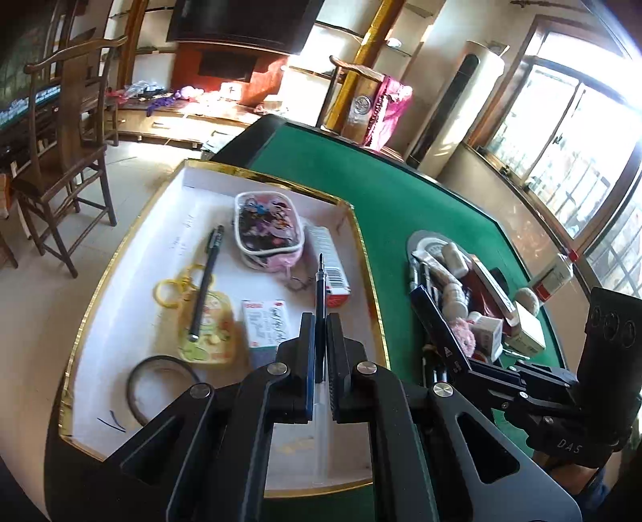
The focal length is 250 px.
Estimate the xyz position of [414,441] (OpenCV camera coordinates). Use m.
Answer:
(0.024, 0.044, 0.046)

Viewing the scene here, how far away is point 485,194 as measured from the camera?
1458 millimetres

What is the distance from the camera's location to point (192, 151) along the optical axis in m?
1.658

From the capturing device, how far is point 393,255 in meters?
0.358

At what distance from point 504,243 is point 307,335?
0.817m

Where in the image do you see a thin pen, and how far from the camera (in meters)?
(320, 297), 0.131 meters

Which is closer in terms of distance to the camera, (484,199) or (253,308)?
(253,308)

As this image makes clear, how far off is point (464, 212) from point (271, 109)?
1711 millimetres

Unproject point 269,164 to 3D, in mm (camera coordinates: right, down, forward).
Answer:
(-85, -174, 409)

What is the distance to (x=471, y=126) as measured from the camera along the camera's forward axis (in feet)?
5.194

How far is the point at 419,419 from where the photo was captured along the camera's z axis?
0.062m

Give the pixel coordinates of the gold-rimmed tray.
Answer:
(367, 257)

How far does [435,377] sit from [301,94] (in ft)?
7.334

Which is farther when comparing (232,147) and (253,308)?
(232,147)

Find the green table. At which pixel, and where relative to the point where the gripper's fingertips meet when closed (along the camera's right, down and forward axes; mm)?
(385, 193), offset (144, -181, 366)

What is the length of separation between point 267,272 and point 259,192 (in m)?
0.099

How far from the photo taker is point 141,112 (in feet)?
4.480

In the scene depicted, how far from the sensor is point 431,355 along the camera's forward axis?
0.251 meters

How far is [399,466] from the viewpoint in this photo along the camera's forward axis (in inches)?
1.54

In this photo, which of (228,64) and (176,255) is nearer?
(176,255)
